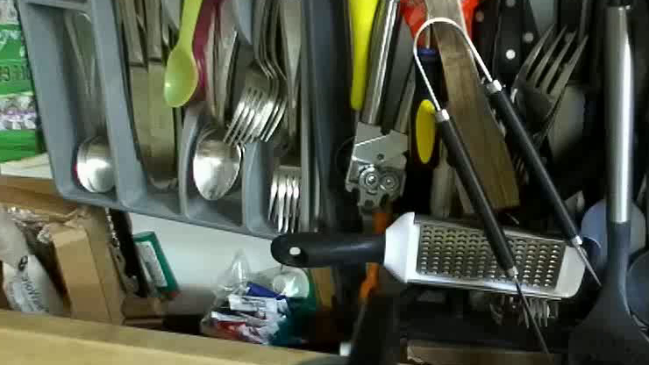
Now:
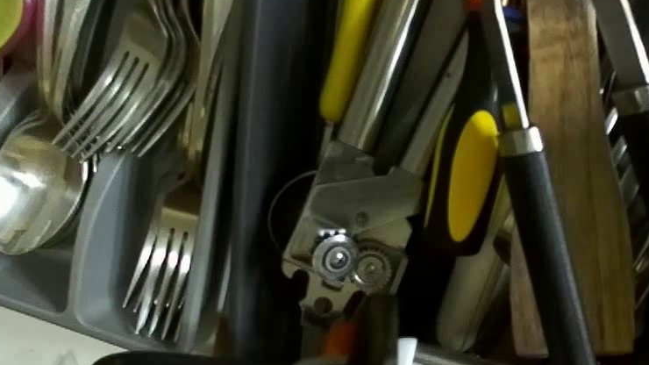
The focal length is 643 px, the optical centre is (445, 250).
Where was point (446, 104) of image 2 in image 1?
[411, 95]
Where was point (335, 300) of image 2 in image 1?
[374, 200]
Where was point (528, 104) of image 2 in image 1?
[443, 95]
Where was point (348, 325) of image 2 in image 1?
[383, 211]
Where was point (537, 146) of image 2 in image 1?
[446, 117]
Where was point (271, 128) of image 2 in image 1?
[329, 118]
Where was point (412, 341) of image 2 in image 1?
[411, 214]
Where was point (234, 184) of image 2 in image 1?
[316, 149]
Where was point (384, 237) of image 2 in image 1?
[392, 165]
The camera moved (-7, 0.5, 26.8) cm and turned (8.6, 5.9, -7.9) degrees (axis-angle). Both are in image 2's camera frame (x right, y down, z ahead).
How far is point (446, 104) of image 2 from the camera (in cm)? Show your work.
Match in image 1: (411, 95)
Lens distortion: small
Without the rotation = (411, 95) rotated by (-8.6, -5.9, 7.9) degrees = (361, 185)
Shift in x = 361 − 446 = -85 px
Pixels from centre = 361 − 445 = -84 px
Depth = (focal length × move right − pixels from centre × move ahead) / shift = (643 × (-7) − (-84) × 26.8) / (-85) = (-4501 − (-2251.2)) / (-85) = -2249.8 / (-85) = 26.5 cm
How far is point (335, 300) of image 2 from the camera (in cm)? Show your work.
Match in image 1: (374, 200)
Lens distortion: small
Without the rotation = (374, 200) rotated by (-8.6, -5.9, 7.9) degrees = (307, 282)
Shift in x = 307 − 335 = -28 px
Pixels from centre = 307 − 445 = -138 px
Depth = (focal length × move right − pixels from centre × move ahead) / shift = (643 × (-7) − (-138) × 26.8) / (-28) = (-4501 − (-3698.4)) / (-28) = -802.6 / (-28) = 28.7 cm
